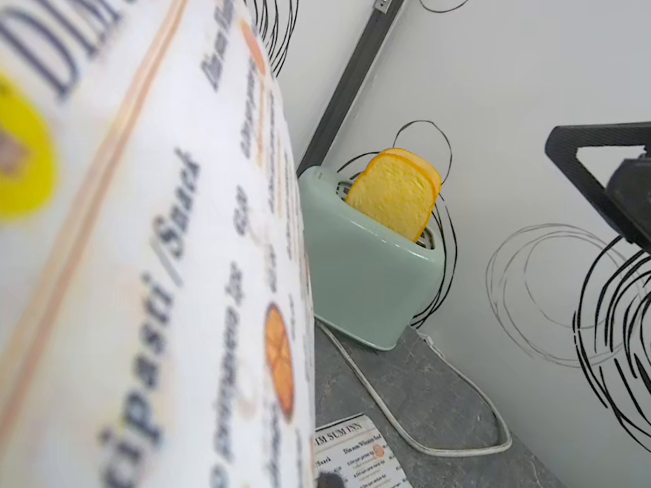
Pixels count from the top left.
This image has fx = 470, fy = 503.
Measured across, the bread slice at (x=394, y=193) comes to 0.101 m.
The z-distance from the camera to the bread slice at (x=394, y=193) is 0.611 m.
